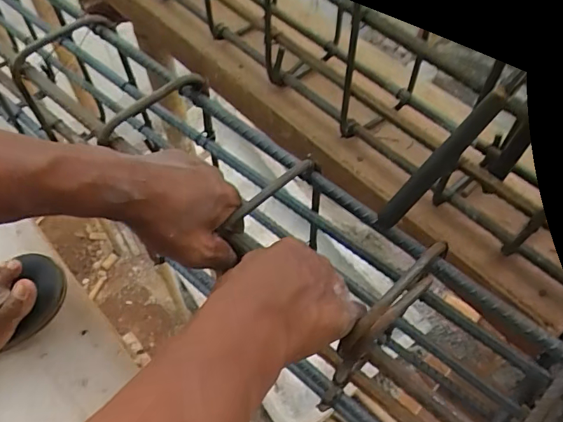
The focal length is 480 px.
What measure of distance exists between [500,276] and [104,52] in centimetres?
48.9

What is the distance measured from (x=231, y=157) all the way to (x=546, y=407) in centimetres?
34.5

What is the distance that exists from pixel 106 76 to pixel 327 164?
0.980 feet

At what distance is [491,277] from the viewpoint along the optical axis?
0.466 meters

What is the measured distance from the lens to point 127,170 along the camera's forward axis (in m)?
0.304

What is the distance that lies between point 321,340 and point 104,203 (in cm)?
15.9

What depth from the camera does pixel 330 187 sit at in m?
0.381

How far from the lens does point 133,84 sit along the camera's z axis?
1.896 ft

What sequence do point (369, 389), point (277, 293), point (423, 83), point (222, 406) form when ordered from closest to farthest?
1. point (222, 406)
2. point (277, 293)
3. point (369, 389)
4. point (423, 83)

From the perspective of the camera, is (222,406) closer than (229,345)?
Yes

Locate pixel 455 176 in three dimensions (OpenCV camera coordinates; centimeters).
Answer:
(19.0, -3.8, 51.9)

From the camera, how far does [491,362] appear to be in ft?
1.806

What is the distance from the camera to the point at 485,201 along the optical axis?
50.4 centimetres

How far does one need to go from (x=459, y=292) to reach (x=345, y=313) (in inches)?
7.49

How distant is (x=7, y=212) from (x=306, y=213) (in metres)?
0.254

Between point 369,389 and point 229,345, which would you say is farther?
point 369,389

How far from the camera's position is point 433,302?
399 millimetres

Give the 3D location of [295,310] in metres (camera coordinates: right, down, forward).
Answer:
(0.008, 0.057, 0.273)

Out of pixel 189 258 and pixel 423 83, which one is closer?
pixel 189 258

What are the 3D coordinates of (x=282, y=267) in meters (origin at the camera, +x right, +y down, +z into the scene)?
(0.000, 0.035, 0.296)

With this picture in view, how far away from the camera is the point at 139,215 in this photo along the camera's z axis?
312 millimetres

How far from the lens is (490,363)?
0.552 meters

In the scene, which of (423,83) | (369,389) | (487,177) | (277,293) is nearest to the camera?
(277,293)
